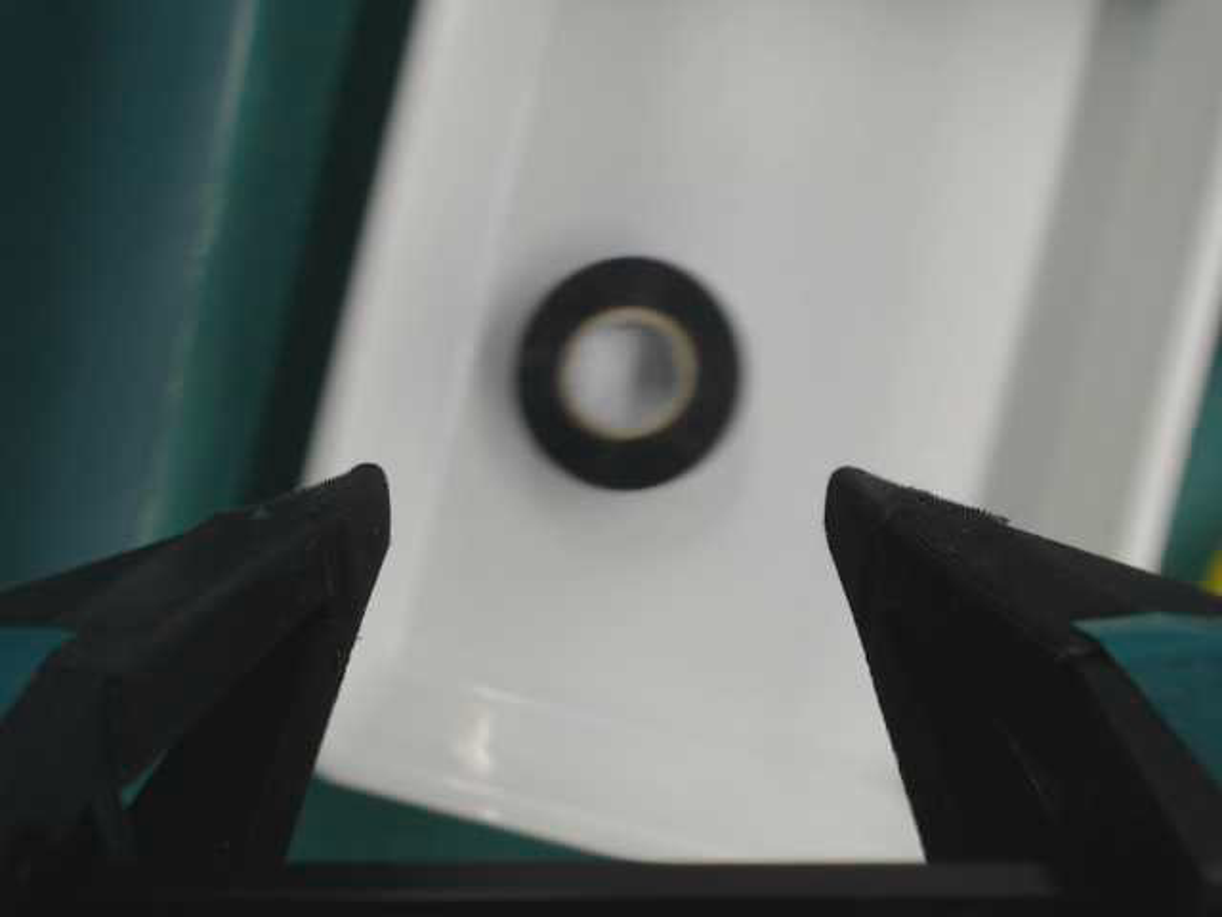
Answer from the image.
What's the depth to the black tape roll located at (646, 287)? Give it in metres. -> 0.341 metres
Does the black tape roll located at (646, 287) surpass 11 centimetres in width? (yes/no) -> No
